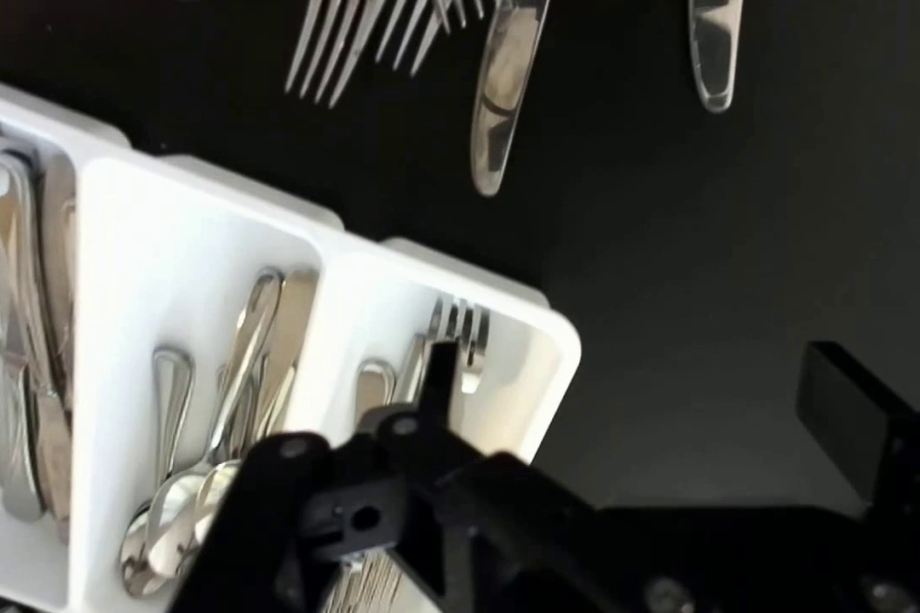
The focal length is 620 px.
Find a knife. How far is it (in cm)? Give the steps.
Pixel: (508, 86)
Opposite edges: (477, 87), (522, 99)
Span in pixels = sqrt((522 - 477)^2 + (99 - 87)^2) = 47 px
Physical span ≈ 1.8 cm
Depth = focal length * physical span / span in pixels = 620 * 1.8 / 47 = 23.7 cm
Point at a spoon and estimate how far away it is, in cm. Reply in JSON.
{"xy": [168, 522], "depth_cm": 32.9}
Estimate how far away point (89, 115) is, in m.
0.261
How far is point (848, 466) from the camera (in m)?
0.138
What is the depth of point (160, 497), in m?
0.330
